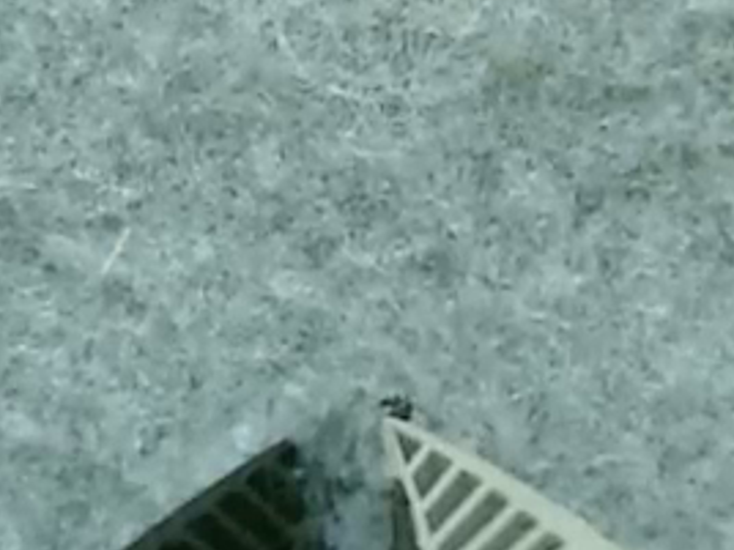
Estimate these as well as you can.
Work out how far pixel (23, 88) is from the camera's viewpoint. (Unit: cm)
13.8 cm
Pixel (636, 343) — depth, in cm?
13.0 cm
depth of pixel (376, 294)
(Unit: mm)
133 mm
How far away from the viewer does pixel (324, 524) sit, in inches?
5.1 in
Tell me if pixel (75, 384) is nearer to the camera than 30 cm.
Yes
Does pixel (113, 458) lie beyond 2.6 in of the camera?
Yes
